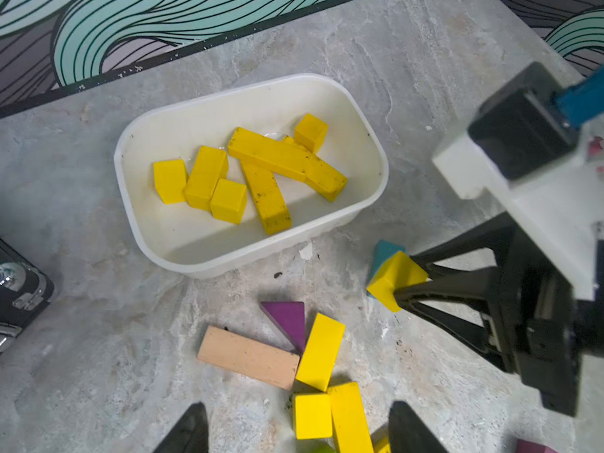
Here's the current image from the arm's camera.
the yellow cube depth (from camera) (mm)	244
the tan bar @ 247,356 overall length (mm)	89
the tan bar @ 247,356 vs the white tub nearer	tan bar
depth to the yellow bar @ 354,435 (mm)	255
